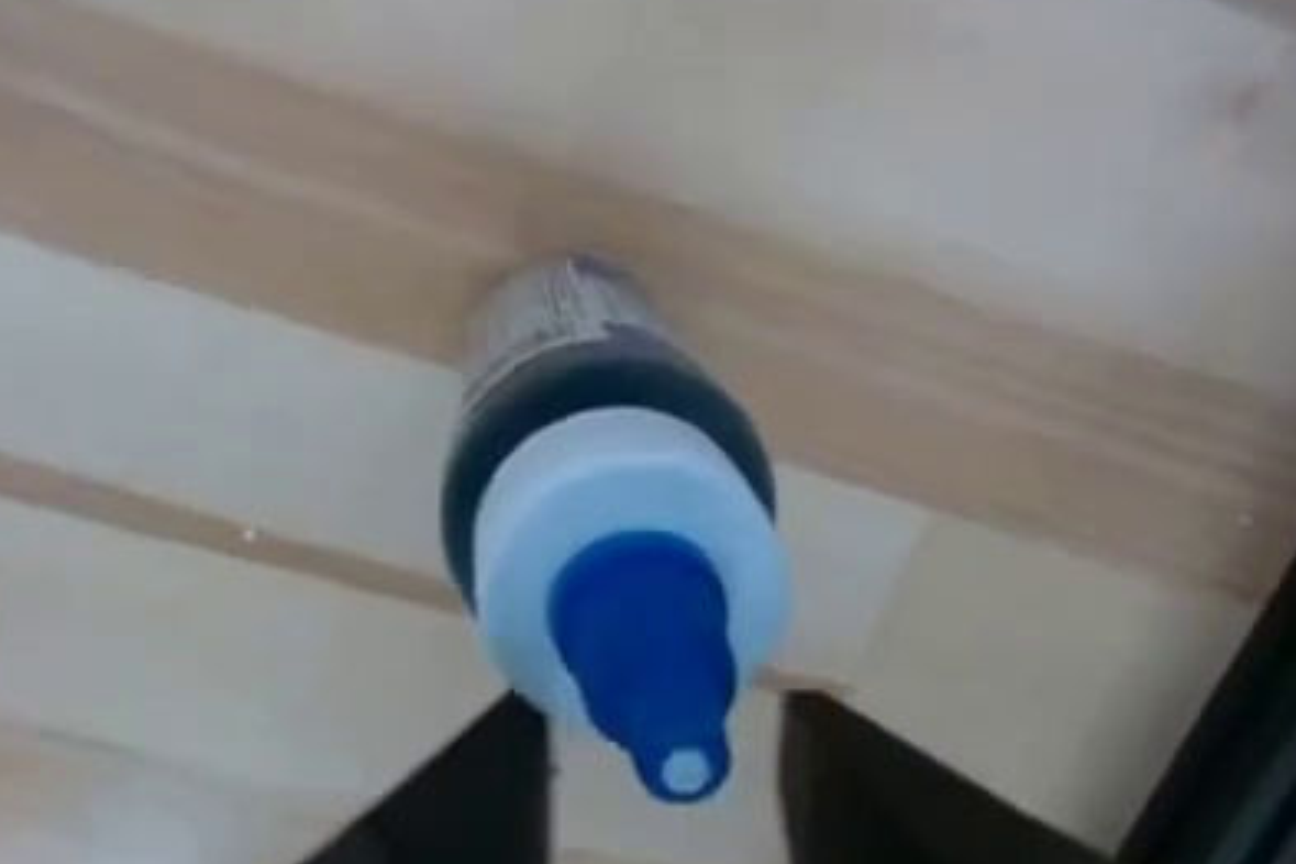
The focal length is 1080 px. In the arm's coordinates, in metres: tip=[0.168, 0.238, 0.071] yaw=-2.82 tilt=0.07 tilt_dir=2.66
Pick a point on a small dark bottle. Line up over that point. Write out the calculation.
Small dark bottle: at (601, 446)
Where the gripper would land: (606, 454)
Offset right in the image ≈ -0.008 m
Offset up in the image ≈ 0.031 m
Image right, in the arm's axes = (cos(yaw), sin(yaw)) = (cos(-2.82), sin(-2.82)) = (-0.949, -0.316)
Image up, in the arm's axes = (-sin(yaw), cos(yaw)) = (0.316, -0.949)
Move = offset right · image right + offset up · image up = -0.008 · (-0.949, -0.316) + 0.031 · (0.316, -0.949) = (0.017, -0.027) m
Goal = tip + move = (0.168, 0.238) + (0.017, -0.027) = (0.185, 0.211) m
Distance to move = √(0.017² + (-0.027)²) = 0.032 m
Already lined up (within 0.02 m)? 0.032 ≥ 0.02, so no
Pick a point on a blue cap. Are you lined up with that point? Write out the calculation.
Blue cap: at (648, 651)
Where the gripper would land: (606, 454)
Offset right in the image ≈ -0.006 m (as if seen from straight overhead; perspective puts the point's pixel right of the landing spot)
Offset up in the image ≈ 0.021 m (as if seen from straight overhead; perspective puts the point's pixel below the landing spot)
Image right, in the arm's axes = (cos(yaw), sin(yaw)) = (cos(-2.82), sin(-2.82)) = (-0.949, -0.316)
Image up, in the arm's axes = (-sin(yaw), cos(yaw)) = (0.316, -0.949)
Move = offset right · image right + offset up · image up = -0.006 · (-0.949, -0.316) + 0.021 · (0.316, -0.949) = (0.012, -0.018) m
Goal = tip + move = (0.168, 0.238) + (0.012, -0.018) = (0.180, 0.220) m
Distance to move = √(0.012² + (-0.018)²) = 0.022 m
Lined up (within 0.02 m)? 0.022 ≥ 0.02, so no
